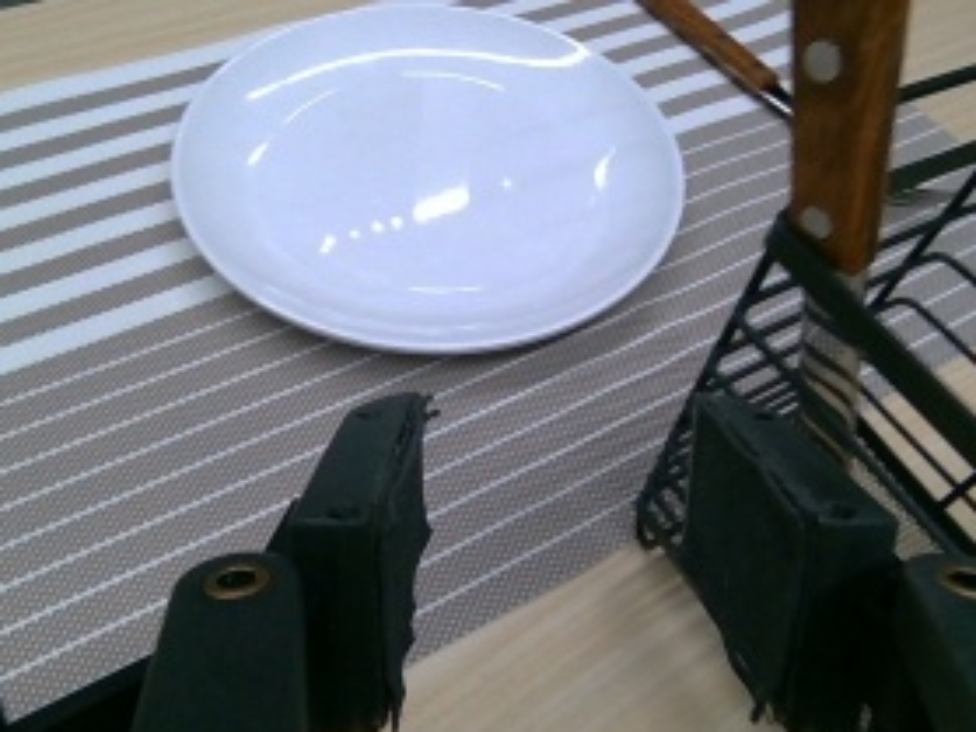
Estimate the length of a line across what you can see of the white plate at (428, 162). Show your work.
Actual size ≈ 19.6 cm
Opposite edges: (173, 180), (680, 180)
Apparent size = 680 - 173 = 507 px
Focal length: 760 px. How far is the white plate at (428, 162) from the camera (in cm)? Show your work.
Depth = focal length · actual size / apparent size = 760 · 19.6 / 507 = 29.4 cm
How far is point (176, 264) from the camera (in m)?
0.283
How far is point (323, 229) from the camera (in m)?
0.293
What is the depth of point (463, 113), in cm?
33.4
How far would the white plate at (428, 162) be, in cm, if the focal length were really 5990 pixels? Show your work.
Depth = focal length · actual size / apparent size = 5990 · 19.6 / 507 = 231.6 cm
